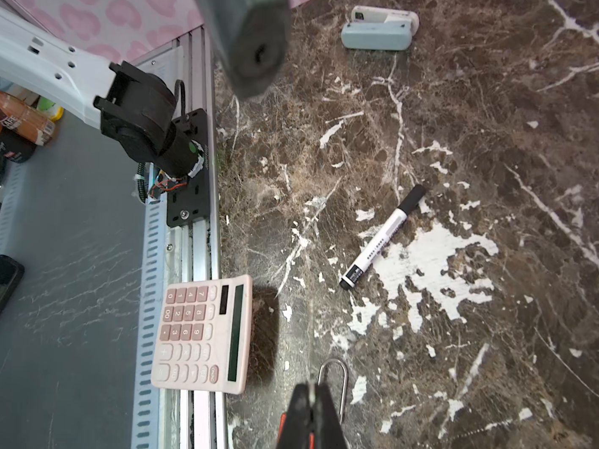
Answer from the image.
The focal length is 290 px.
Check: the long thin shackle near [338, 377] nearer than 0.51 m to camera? yep
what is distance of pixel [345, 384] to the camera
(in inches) 11 in
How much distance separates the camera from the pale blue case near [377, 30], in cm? 41 cm
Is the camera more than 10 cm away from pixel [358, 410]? yep
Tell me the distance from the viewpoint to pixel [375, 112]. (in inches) 16 in
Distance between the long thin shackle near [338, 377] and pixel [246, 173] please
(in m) 0.29 m
